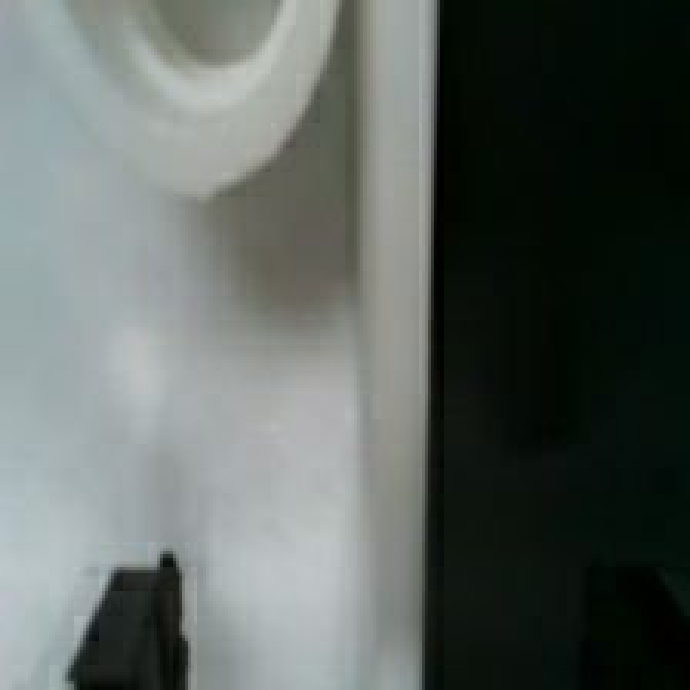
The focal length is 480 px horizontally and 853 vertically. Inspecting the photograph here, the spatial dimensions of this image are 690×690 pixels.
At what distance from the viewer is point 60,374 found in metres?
0.086

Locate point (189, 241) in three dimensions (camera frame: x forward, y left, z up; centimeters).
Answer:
(8.3, 2.7, 0.9)

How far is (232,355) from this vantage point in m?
0.088

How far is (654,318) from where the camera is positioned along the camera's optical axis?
3.73 inches

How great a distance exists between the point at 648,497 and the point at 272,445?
0.079 meters

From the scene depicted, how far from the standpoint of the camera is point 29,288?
82 mm

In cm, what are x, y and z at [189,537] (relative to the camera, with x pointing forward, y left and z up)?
(9.5, 3.1, -2.2)

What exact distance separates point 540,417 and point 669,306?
0.027 metres

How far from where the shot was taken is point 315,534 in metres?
0.097

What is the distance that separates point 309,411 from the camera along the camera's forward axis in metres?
0.091

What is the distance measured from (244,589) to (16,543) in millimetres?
42

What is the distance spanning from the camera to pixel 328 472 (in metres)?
0.094

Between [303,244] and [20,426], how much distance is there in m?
0.054

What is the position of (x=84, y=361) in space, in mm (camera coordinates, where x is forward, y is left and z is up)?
(86, 47, -2)

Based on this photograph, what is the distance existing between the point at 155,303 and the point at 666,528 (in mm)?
108

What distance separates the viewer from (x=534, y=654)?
4.33 inches

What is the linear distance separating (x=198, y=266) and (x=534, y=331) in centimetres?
6.2

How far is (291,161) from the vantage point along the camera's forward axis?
82mm
